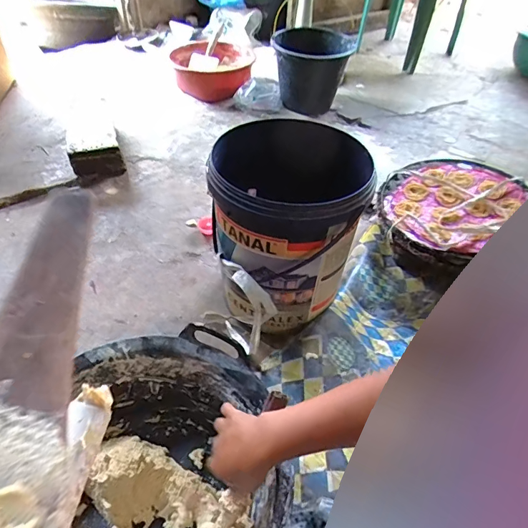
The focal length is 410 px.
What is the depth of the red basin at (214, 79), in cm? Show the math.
Edges: (169, 58), (255, 58)
Real size ≈ 36.1 cm
Size in the image = 255 - 169 = 86 px
Depth = focal length × real size / size in the image = 410 × 36.1 / 86 = 172.1 cm
